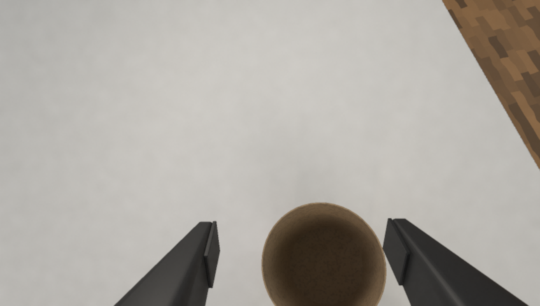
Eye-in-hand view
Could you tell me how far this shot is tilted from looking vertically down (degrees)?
23 degrees

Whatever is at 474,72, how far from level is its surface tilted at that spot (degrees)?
0 degrees

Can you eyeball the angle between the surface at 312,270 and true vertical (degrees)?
90 degrees

